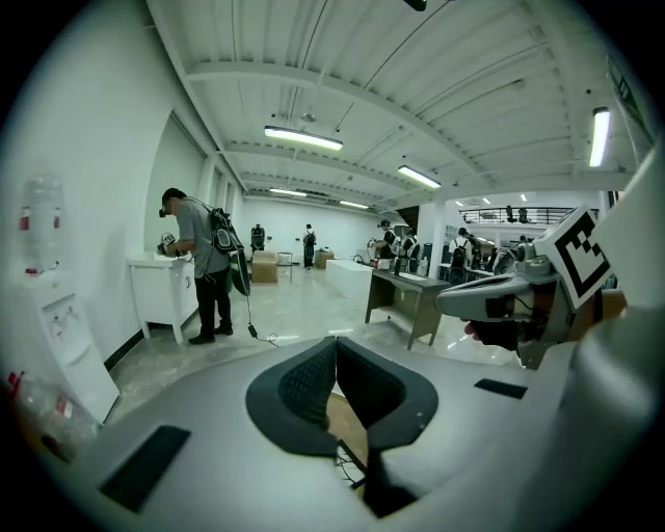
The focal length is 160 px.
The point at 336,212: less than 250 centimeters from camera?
No
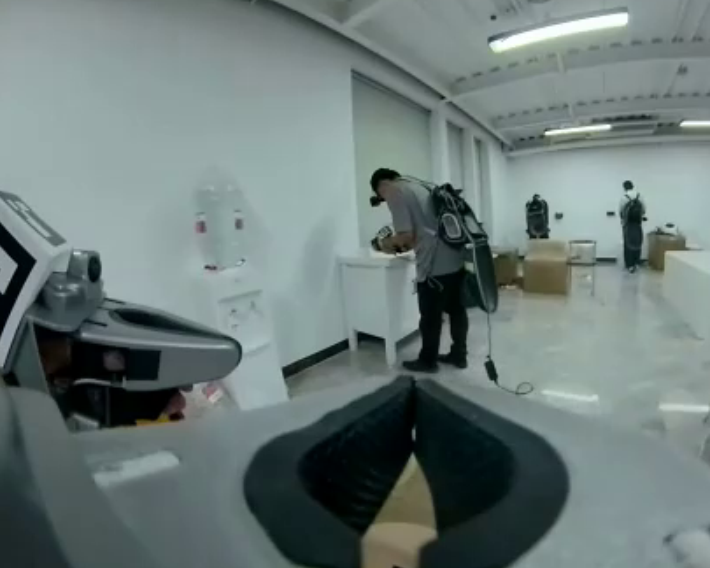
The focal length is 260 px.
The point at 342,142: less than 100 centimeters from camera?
No
